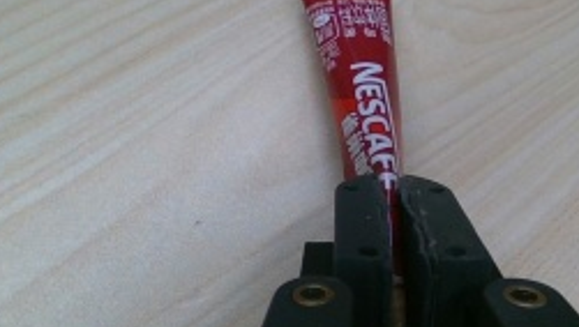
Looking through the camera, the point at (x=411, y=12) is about 6in away.
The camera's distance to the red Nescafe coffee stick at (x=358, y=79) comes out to 5in.
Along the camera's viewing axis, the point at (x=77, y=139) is 5in out.
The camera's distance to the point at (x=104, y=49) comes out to 6in.
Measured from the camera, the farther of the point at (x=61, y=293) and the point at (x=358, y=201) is the point at (x=61, y=293).
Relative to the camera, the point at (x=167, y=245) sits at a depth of 5in.
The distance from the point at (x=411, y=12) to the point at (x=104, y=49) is 4in.
